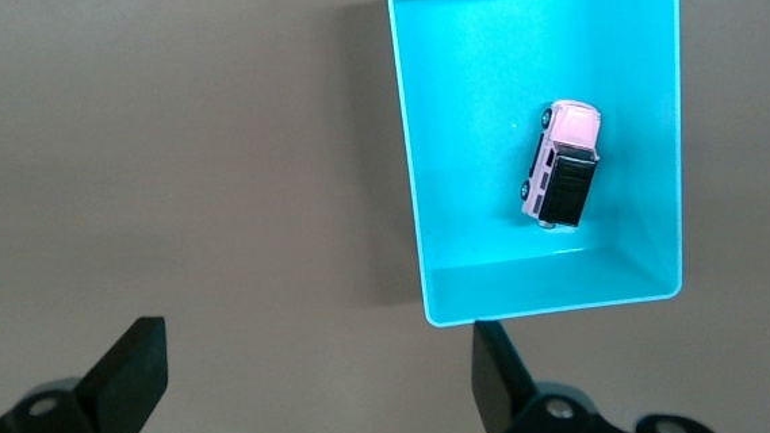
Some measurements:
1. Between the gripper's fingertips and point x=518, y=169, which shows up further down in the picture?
the gripper's fingertips
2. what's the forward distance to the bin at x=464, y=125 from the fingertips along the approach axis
0.395 meters
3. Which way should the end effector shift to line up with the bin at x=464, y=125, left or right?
right
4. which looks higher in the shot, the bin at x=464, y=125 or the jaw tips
the bin at x=464, y=125
